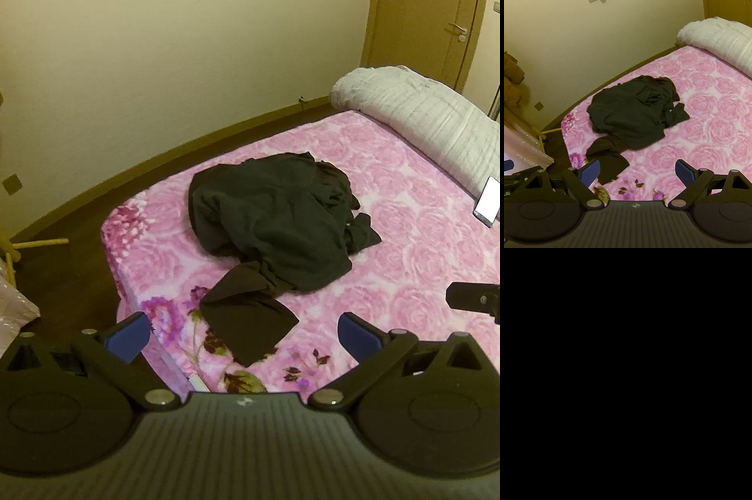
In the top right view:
Operator: Depth reading at the rolled white quilt near (742, 44)?
[A] 10 inches
[B] 19 inches
[C] 3 inches
[D] 5 inches
Robot: B
Operator: Can you tell how far the pink rose-patterned bed near (724, 133) is from the camera?
[A] 65 inches
[B] 33 inches
[C] 17 inches
[D] 9 inches
Robot: C
Operator: Say whether the surface at (538, 92) sits closer to the lens than the crumpled black garment near (634, 114) does.
[A] No
[B] Yes
Robot: A
Operator: What's the straight distance from the rolled white quilt near (742, 44) over to the pink rose-patterned bed near (724, 133)?
[A] 48 inches
[B] 22 inches
Robot: B
Operator: Estimate the true distance between the surface at (732, 143) and the surface at (646, 116).
[A] 6 inches
[B] 13 inches
Robot: B
Operator: Give the depth of the surface at (563, 208) relative to the camera.
[A] 4 inches
[B] 1 inch
[C] 2 inches
Robot: C
Operator: Which of the surface at (673, 149) and the surface at (645, 26) is at the front, depth-wise?
[A] the surface at (645, 26)
[B] the surface at (673, 149)
Robot: B
